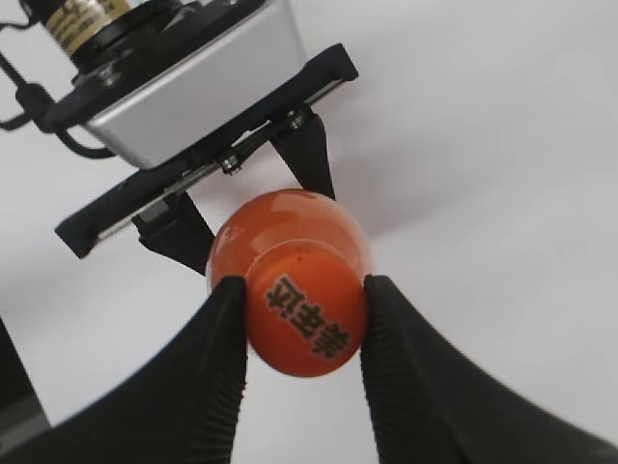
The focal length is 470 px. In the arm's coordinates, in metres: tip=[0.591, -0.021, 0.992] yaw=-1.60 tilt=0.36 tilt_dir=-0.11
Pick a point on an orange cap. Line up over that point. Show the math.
Orange cap: at (304, 318)
Going straight down, the gripper lands at: (306, 313)
Gap right in the image ≈ -0.001 m
Gap up in the image ≈ 0.003 m
Image right, in the arm's axes = (cos(yaw), sin(yaw)) = (cos(-1.60), sin(-1.60)) = (-0.029, -1.000)
Image up, in the arm's axes = (-sin(yaw), cos(yaw)) = (1.000, -0.029)
Move = gap right × image right + gap up × image up = -0.001 × (-0.029, -1.000) + 0.003 × (1.000, -0.029) = (0.003, 0.001) m
Target = tip + move = (0.591, -0.021) + (0.003, 0.001) = (0.594, -0.020) m
Distance to move = √(0.003² + 0.001²) = 0.003 m
Lined up to begin with (within 0.02 m)? 0.003 < 0.02, so yes
